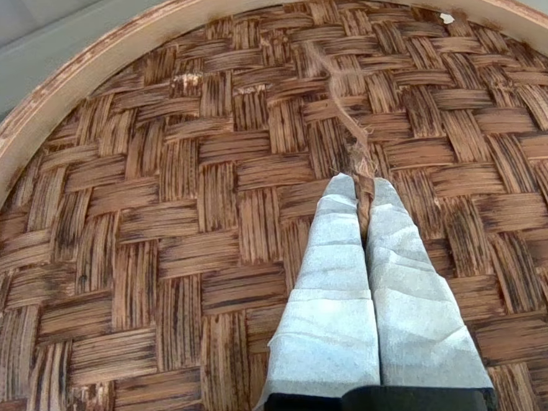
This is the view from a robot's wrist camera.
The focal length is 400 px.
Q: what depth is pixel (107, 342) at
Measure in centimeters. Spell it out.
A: twelve centimetres
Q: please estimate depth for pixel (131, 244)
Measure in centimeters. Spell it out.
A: fourteen centimetres
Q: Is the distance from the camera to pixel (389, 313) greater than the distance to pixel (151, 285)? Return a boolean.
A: false
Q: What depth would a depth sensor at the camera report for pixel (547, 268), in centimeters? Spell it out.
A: eleven centimetres
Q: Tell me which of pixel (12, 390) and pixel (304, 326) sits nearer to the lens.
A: pixel (304, 326)
